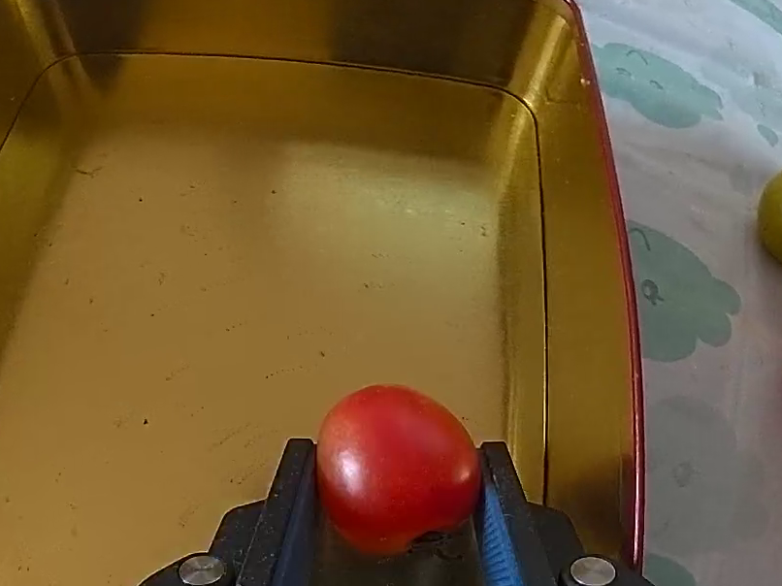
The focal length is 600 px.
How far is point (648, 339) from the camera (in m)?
0.16
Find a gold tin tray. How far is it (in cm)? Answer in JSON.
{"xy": [183, 194], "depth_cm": 16.2}
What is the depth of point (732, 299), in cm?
17.0
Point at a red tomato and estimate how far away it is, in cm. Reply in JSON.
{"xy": [399, 474], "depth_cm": 10.1}
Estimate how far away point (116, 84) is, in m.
0.18
